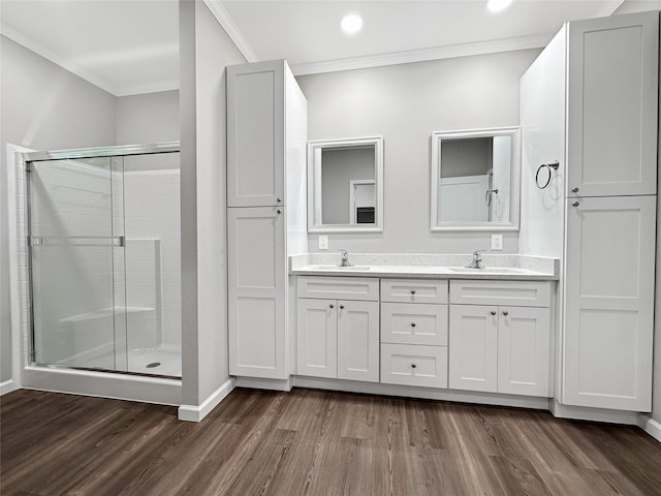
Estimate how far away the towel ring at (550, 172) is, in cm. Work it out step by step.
Edges: (556, 160), (539, 189)
True size ~ 21.6 cm
Size in the image = sqrt((556 - 539)**2 + (189 - 160)**2) = 34 px
Focal length ~ 300 px
Depth = focal length * true size / size in the image = 300 * 21.6 / 34 = 190.6 cm
